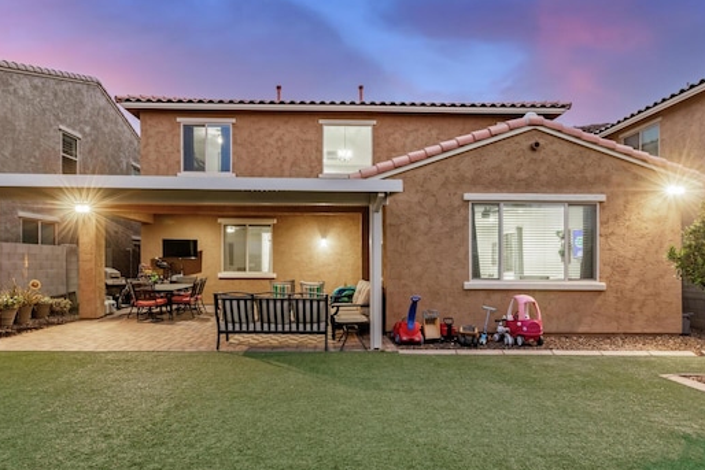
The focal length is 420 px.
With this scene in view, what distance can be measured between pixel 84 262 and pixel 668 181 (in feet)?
48.1

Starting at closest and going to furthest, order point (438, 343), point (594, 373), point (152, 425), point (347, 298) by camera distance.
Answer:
point (152, 425), point (594, 373), point (438, 343), point (347, 298)

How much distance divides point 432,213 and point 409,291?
1.79 metres

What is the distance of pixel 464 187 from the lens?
9.30m

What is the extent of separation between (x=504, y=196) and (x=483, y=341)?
10.6 feet

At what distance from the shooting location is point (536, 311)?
835 centimetres

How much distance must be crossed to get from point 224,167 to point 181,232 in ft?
11.3

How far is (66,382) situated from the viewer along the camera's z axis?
563 centimetres

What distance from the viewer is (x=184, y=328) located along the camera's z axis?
396 inches

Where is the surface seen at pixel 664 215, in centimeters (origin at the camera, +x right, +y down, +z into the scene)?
(685, -41, 941)

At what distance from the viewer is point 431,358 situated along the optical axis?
728 centimetres

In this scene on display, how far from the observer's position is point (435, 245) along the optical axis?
30.2 ft

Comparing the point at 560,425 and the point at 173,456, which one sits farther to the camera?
the point at 560,425

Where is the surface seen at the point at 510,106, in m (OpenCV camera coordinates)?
(5.03, -4.09, 13.65)

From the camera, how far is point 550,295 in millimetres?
9287

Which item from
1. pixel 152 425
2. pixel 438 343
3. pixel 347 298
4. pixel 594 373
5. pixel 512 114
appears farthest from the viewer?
pixel 512 114

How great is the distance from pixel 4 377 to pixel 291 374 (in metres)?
4.15

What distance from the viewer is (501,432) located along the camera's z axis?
4170 millimetres

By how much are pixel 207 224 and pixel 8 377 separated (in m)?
9.55

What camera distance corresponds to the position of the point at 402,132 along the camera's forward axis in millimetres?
13583

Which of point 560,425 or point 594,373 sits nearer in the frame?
point 560,425

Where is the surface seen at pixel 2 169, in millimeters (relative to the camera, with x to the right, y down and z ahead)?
(-10475, -1960, 12189)

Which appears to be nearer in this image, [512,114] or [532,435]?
[532,435]
